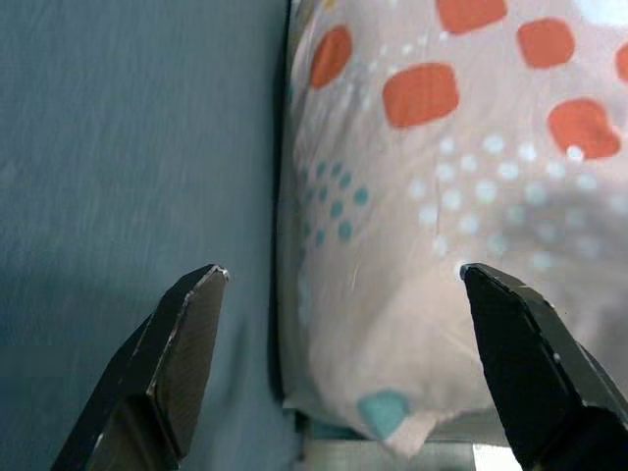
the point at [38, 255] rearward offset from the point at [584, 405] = 46 millimetres.
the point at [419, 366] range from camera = 262 millimetres.
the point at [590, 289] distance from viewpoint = 240 millimetres.
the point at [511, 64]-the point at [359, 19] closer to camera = The point at [511, 64].
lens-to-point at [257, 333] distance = 343 millimetres.
